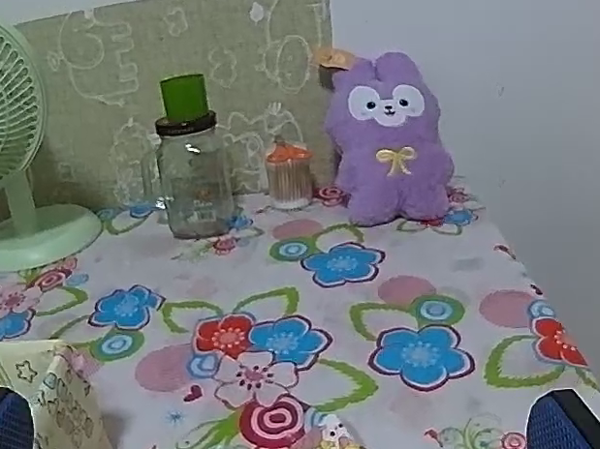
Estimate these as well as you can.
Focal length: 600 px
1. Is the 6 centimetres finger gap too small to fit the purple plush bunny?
Yes.
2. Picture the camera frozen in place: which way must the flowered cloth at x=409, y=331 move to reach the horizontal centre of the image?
Left.
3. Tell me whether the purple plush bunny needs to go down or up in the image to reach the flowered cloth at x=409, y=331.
Down.
